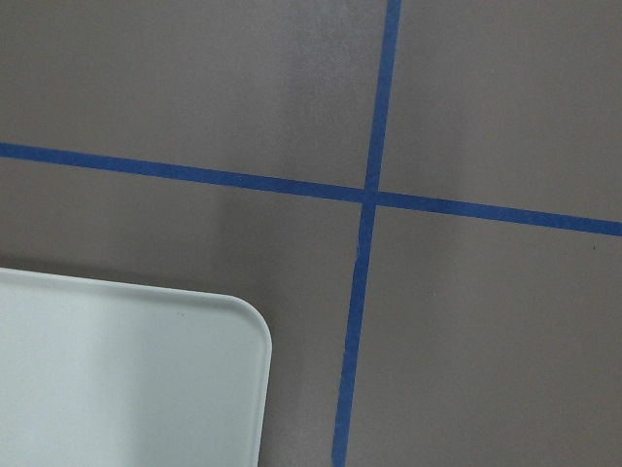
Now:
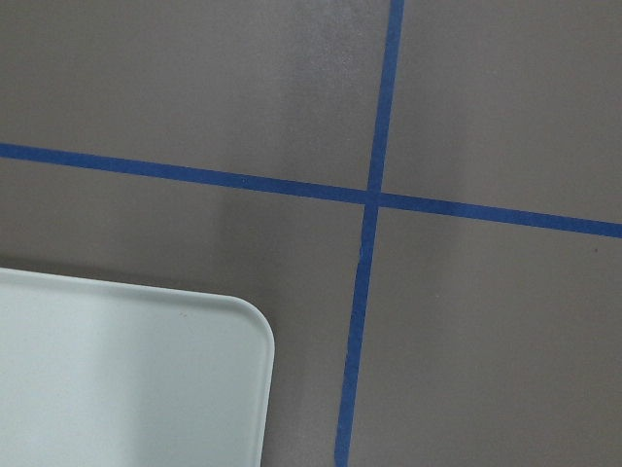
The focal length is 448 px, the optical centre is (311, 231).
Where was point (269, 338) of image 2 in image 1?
[266, 337]
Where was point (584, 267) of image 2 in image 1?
[582, 265]
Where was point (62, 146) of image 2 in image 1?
[59, 145]
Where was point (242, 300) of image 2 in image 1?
[240, 299]
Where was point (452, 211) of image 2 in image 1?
[449, 210]
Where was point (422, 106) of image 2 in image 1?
[419, 104]
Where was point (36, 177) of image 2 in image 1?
[32, 176]
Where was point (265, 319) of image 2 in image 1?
[263, 318]
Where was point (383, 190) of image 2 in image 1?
[380, 188]
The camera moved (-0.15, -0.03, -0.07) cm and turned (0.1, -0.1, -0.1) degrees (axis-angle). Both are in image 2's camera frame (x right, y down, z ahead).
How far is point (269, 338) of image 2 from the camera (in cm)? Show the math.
Same point in image 1: (266, 337)
Lens distortion: small
With the camera's turn undone = (266, 337) rotated by (-0.1, 0.1, 0.1) degrees = (267, 338)
Shift in x = 267 - 269 = -2 px, too small to triangulate
Estimated depth ~ 30.5 cm
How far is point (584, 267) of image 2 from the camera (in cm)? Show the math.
Same point in image 1: (582, 265)
Lens distortion: small
With the camera's turn undone = (582, 265) rotated by (-0.1, 0.1, 0.1) degrees = (583, 266)
Shift in x = 583 - 584 = -1 px, too small to triangulate
Estimated depth ~ 32.0 cm
